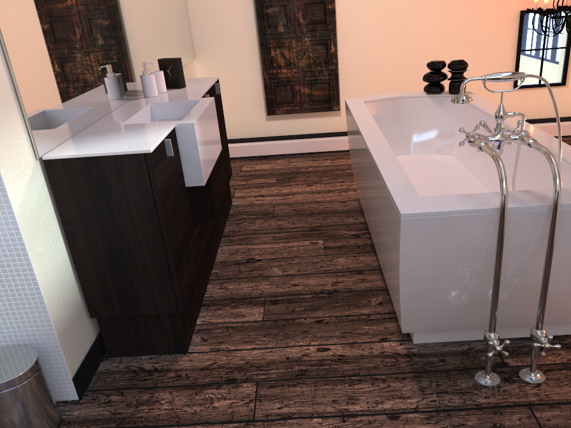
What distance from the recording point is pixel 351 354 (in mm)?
2175

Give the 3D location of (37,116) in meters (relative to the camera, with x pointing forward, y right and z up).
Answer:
(1.91, -0.82, 0.32)

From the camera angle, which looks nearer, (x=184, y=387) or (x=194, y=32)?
(x=184, y=387)

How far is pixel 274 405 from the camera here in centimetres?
195

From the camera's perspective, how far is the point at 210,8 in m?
4.76

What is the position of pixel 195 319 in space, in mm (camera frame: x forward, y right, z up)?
(2467, -392, -463)

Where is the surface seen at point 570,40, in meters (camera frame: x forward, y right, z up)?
(4.77, 2.42, 1.47)

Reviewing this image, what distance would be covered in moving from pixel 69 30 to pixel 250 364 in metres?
1.48

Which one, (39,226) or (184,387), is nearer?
(39,226)

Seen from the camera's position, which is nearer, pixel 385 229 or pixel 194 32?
pixel 385 229

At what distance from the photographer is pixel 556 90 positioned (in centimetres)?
495

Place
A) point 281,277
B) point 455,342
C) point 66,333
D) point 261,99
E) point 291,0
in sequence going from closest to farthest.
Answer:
point 66,333 < point 455,342 < point 281,277 < point 291,0 < point 261,99

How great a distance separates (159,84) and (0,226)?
1.53 m

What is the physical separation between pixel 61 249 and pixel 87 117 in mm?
609

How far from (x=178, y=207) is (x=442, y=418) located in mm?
1228

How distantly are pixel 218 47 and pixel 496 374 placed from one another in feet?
12.3

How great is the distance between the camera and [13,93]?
5.89 feet

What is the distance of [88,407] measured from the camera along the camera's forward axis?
2.02 meters

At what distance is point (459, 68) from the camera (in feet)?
11.3

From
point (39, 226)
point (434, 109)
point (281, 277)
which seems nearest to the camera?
point (39, 226)

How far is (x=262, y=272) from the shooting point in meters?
2.89

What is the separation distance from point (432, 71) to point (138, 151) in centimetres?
228

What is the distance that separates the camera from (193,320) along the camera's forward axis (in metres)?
2.43
